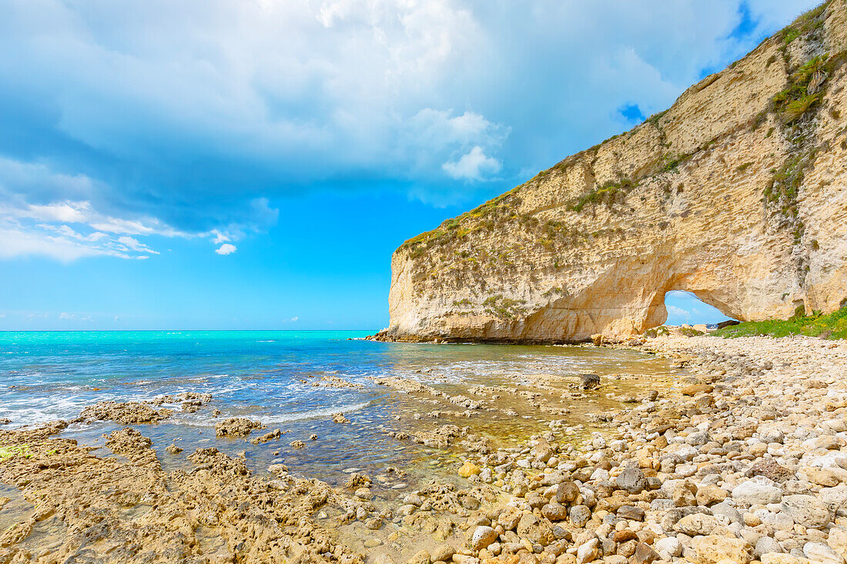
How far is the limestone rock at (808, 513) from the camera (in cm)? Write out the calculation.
Opposite edges: (781, 500), (830, 518)
Actual size ≈ 40.3 cm
Size in the image = √((830 - 781)² + (518 - 500)²) = 52 px
Focal length ≈ 340 px
Distance from the camera = focal length × actual size / size in the image = 340 × 40.3 / 52 = 263.5 cm
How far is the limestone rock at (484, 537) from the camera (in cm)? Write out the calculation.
Opposite edges: (471, 537), (497, 537)
Actual size ≈ 25.9 cm
Size in the image = 497 - 471 = 26 px
Distance from the camera = focal length × actual size / size in the image = 340 × 25.9 / 26 = 338.7 cm
